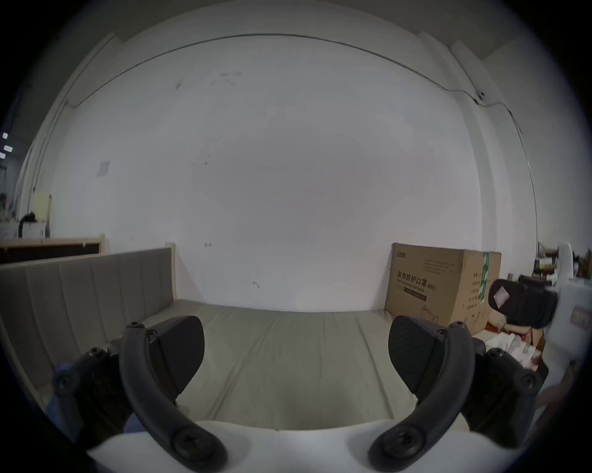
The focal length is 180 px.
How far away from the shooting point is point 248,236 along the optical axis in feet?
3.492

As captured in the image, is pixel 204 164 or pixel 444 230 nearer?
pixel 204 164

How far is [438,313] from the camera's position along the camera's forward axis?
0.635 metres

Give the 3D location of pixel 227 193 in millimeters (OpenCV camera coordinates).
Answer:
(-439, -283, 1048)

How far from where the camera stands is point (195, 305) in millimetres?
975

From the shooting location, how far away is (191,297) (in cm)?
103.1

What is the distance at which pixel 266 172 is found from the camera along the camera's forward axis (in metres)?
1.066

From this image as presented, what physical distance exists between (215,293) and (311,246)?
2.325ft

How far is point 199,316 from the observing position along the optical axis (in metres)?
0.838

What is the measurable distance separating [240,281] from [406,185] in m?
1.384

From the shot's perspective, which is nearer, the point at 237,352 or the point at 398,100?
the point at 237,352

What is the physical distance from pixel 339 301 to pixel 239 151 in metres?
1.214

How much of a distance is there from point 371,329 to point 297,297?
50.2 cm

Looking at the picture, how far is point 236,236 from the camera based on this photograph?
3.470ft

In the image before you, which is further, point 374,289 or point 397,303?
point 374,289

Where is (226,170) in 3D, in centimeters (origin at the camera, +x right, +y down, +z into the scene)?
(-45.8, -43.8, 104.4)

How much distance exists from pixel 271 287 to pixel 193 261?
0.553m

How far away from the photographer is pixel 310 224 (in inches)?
43.09

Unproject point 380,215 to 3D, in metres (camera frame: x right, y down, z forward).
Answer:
(0.589, -0.154, 1.133)

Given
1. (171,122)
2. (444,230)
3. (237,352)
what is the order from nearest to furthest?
(237,352) → (171,122) → (444,230)

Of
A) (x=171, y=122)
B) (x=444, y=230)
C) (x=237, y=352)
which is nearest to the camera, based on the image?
(x=237, y=352)

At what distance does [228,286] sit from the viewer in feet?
3.463

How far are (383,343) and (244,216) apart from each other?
1.053 m
